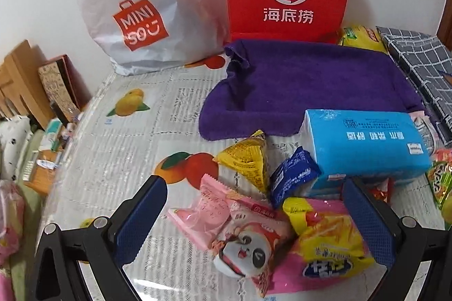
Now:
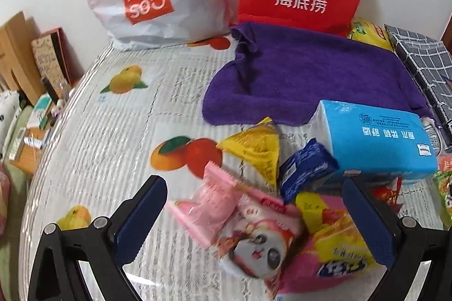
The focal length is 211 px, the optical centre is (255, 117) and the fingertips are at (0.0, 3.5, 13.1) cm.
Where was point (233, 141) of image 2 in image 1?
[226, 153]
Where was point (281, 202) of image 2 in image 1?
[270, 207]
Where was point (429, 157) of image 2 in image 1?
[421, 155]
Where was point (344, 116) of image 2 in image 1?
[328, 123]
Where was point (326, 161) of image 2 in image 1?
[309, 167]
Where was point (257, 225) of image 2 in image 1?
[244, 228]
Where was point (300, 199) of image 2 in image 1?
[287, 204]
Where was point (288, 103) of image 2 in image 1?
[279, 114]
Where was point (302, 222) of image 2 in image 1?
[289, 225]
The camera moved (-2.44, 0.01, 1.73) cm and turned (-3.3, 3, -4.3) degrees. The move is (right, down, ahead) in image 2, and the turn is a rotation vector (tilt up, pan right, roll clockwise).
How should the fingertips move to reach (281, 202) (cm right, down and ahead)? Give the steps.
Same point in image 1: (270, 207)
Lens distortion: small
Corrected for the turn = (270, 207) rotated by (3.3, -3, 4.3) degrees = (253, 193)
Disparity in x = 253 - 281 = -28 px
Pixels from centre = 253 - 255 = -2 px
Depth = (focal length * move right - pixels from centre * move ahead) / disparity = (211 * (-2.44) - (-2) * 1.73) / (-28) = (-514.84 - (-3.46)) / (-28) = -511.38 / (-28) = 18.3 cm
Right of the camera ≈ 2.4 cm
Down from the camera ≈ 7.8 cm
Offset = (right, down, depth) - fingertips = (2.4, 7.8, 18.3) - (0.0, 3.5, 13.1) = (2.4, 4.3, 5.2) cm
Between the fingers? no
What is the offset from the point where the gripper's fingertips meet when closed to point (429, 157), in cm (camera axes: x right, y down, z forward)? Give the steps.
Same point in image 1: (421, 155)
Lens distortion: too large to triangulate
Depth ≈ 18.1 cm
Right of the camera ≈ 20.5 cm
Down from the camera ≈ 4.6 cm
Offset = (right, down, depth) - fingertips = (20.5, 4.6, 18.1) - (0.0, 3.5, 13.1) = (20.5, 1.1, 5.0) cm
Between the fingers? no
